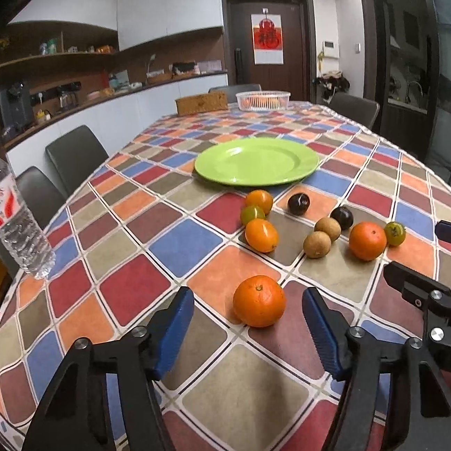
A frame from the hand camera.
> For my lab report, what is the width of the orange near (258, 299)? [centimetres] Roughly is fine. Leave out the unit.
4
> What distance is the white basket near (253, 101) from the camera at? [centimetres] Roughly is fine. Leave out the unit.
81
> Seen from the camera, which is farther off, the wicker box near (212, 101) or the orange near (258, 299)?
wicker box
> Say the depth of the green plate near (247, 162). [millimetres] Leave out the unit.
380
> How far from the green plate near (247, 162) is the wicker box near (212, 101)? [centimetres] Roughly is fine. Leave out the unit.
74
